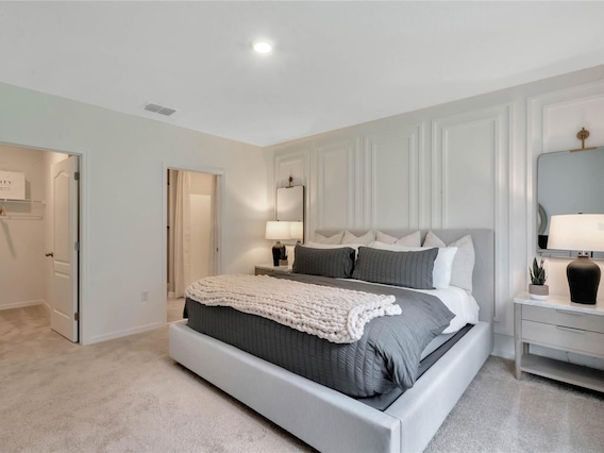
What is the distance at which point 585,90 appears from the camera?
2.59 m

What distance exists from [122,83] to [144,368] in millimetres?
2429

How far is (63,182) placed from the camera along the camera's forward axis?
3407 millimetres

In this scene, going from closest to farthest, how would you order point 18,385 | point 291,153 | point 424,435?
point 424,435, point 18,385, point 291,153

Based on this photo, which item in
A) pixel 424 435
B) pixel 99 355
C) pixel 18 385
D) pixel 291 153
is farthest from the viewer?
pixel 291 153

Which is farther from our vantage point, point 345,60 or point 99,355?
point 99,355

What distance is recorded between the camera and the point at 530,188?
2820 millimetres

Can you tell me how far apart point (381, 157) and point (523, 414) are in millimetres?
2644

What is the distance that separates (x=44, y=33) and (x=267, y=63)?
1.44 m

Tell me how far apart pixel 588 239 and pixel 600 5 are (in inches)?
55.8

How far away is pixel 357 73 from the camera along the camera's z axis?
2.60 metres

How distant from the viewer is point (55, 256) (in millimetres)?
3550

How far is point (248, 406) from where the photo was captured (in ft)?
6.82

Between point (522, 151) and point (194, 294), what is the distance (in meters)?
3.08

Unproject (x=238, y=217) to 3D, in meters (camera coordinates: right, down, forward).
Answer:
(-0.92, -0.13, 4.62)

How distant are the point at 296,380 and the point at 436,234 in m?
2.18

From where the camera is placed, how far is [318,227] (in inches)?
172

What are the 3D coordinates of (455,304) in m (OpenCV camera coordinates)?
(1.21, 0.61, 2.55)

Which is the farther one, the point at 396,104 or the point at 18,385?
the point at 396,104

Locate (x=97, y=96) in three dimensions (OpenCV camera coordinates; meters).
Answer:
(-1.94, -1.23, 3.00)

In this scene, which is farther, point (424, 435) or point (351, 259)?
point (351, 259)

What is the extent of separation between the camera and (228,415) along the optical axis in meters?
2.01

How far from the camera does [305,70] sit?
8.29ft
